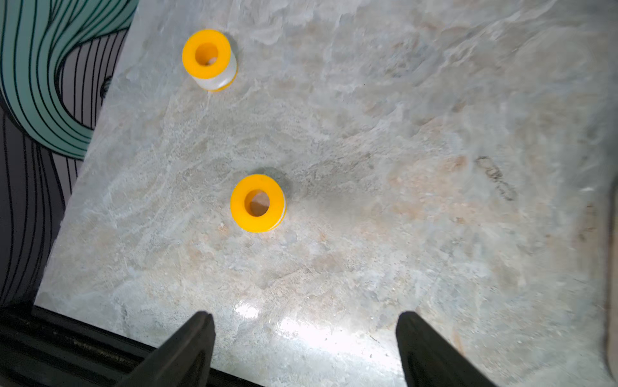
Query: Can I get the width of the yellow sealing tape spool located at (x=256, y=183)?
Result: I'd put it at 6.3 cm.
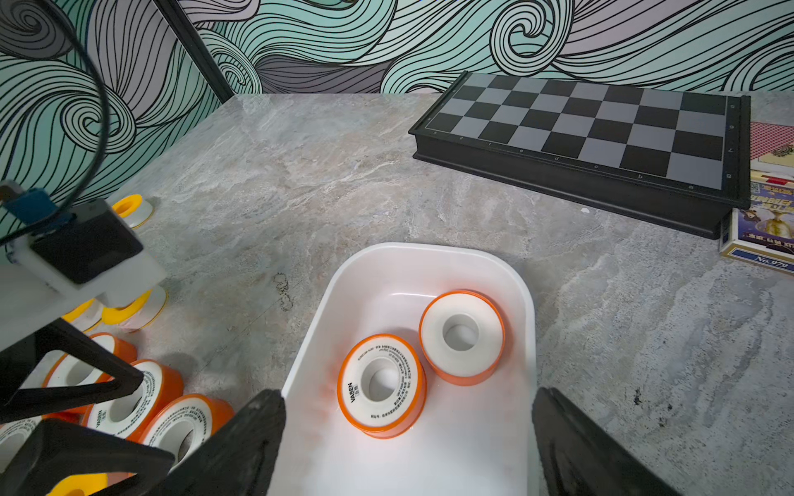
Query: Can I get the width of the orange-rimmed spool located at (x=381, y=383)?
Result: I'd put it at 7.0 cm.
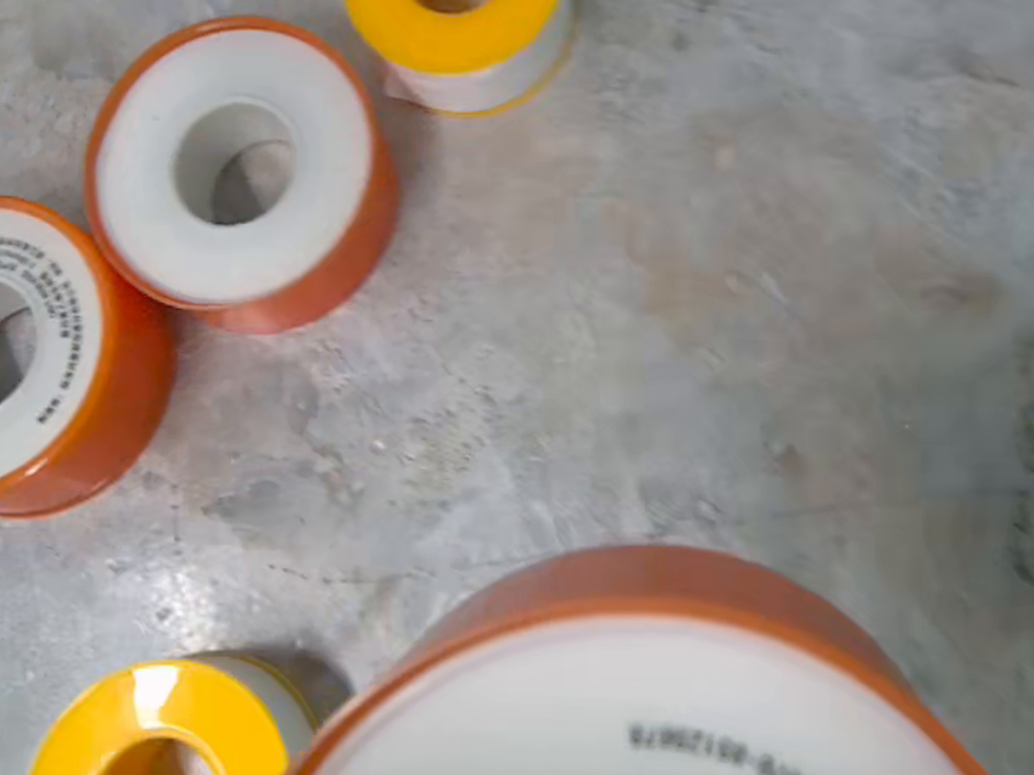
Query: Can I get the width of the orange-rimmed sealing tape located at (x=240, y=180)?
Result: I'd put it at 7.9 cm.
